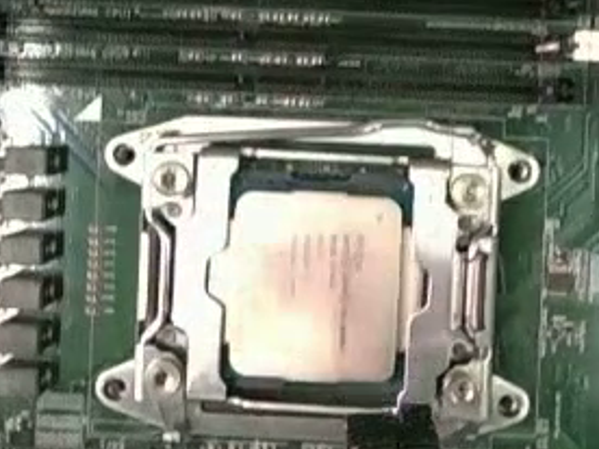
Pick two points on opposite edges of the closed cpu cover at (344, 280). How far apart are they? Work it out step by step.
Real size ≈ 8.2 cm
Edge pixels: (139, 273), (493, 286)
Size in the image = √((493 - 139)² + (286 - 273)²) = 354 px
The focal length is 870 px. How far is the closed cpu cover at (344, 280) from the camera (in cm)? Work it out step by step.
Depth = focal length · real size / size in the image = 870 · 8.2 / 354 = 20.2 cm
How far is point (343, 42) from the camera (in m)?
0.204
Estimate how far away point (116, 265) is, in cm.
20.5
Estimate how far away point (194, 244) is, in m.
0.199
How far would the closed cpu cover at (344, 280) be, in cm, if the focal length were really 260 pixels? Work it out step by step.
Depth = focal length · real size / size in the image = 260 · 8.2 / 354 = 6.0 cm
